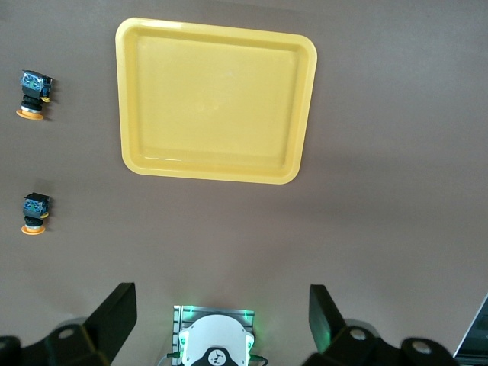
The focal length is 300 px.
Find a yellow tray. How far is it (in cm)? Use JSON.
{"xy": [214, 98], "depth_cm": 53.9}
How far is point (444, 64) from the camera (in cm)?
53.2
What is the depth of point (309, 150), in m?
0.581
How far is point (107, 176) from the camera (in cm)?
58.5
